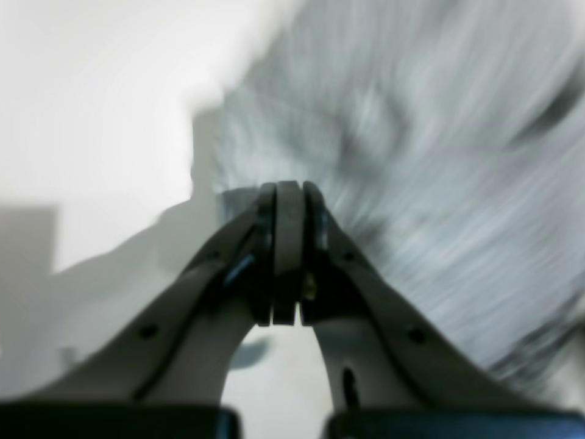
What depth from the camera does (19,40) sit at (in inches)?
5.51

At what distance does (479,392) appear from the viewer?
5.2 centimetres

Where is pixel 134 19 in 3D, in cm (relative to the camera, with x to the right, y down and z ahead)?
(-7.4, -9.4, 15.5)

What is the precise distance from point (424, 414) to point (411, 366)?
0.057ft

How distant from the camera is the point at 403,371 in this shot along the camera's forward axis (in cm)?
5.5

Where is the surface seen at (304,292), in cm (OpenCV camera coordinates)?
(0.4, 2.2, 10.0)

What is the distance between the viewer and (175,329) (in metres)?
0.06

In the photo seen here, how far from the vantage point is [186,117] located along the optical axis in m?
0.17

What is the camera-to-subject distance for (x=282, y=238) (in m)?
0.10

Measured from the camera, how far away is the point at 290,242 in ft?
0.32

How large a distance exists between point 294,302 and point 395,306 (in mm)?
37

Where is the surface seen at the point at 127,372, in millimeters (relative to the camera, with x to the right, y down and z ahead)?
(-26, 25, 53)

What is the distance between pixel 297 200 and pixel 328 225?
0.046 ft

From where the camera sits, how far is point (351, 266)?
0.273ft

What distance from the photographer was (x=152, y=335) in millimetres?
63
